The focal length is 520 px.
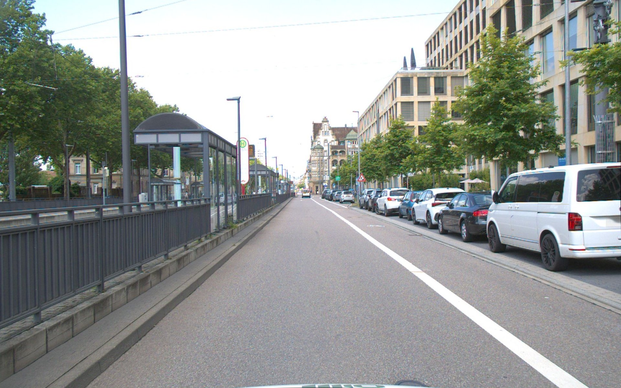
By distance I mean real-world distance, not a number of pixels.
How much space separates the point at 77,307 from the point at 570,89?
15.0 m

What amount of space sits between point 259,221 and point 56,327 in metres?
19.3

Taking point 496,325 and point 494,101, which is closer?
point 496,325

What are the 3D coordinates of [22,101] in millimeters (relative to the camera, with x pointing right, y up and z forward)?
(-22690, 6648, 40481)

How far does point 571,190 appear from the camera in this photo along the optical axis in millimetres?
9496

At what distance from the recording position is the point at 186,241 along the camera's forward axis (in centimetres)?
1015

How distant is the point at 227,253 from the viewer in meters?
11.8

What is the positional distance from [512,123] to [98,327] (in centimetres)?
2090

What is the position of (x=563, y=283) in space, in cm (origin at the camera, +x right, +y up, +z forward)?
(421, -150, 886)

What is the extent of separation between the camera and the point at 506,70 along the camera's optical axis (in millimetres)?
22729

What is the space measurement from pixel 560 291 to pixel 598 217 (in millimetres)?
1934

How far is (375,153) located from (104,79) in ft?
104

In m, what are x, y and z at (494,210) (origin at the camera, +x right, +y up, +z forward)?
(4.50, -0.48, 13.17)

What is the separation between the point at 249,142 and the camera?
23293 millimetres

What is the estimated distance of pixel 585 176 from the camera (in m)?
9.41

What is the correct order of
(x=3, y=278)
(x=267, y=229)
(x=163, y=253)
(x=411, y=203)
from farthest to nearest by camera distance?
(x=411, y=203) → (x=267, y=229) → (x=163, y=253) → (x=3, y=278)

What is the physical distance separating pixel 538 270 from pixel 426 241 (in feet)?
21.4

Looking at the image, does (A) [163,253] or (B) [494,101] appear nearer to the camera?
(A) [163,253]

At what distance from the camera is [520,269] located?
10.5 metres

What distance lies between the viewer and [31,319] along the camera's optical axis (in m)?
4.37

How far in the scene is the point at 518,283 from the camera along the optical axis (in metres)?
8.90

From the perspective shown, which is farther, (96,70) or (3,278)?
(96,70)

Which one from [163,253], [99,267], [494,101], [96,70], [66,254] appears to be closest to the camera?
[66,254]
